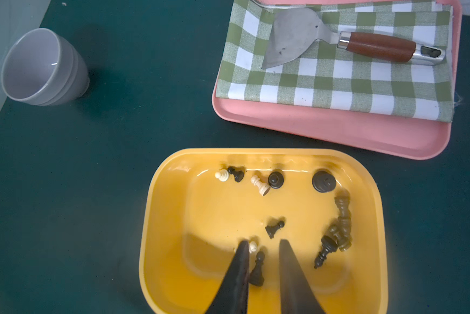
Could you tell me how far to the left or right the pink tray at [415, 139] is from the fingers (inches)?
right: 7 inches

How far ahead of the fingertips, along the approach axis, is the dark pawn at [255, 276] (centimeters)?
7 centimeters

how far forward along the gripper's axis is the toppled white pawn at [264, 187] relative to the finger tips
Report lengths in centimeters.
13 centimeters

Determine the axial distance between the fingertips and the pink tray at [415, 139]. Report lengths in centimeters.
14 centimeters

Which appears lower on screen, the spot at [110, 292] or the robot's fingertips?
the spot at [110, 292]

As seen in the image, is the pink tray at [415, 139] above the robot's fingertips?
yes

